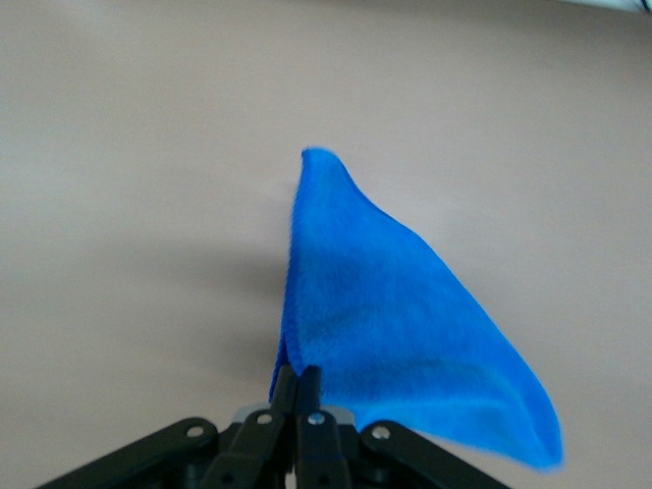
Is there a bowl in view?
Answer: No, there is no bowl in view.
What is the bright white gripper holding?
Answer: The gripper is black, not white, and it is holding a blue cloth.
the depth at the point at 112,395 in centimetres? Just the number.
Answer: 35.3
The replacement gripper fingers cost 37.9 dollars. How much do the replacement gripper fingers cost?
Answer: 37.9 dollars
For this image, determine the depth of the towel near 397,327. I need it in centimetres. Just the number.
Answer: 21.3
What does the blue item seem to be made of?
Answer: It seems to be made of soft, fuzzy fabric.
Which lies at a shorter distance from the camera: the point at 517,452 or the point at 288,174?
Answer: point at 517,452
